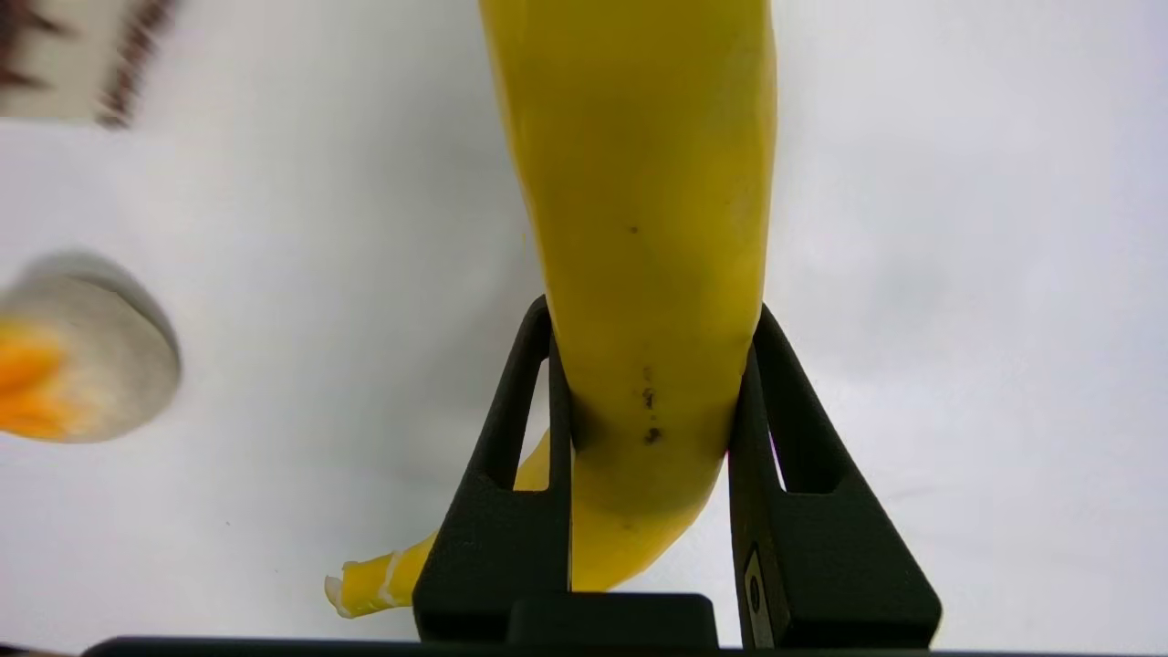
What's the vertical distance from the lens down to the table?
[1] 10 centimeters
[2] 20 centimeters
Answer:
2
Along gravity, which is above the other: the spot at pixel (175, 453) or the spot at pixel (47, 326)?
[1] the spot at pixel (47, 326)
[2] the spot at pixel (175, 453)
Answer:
1
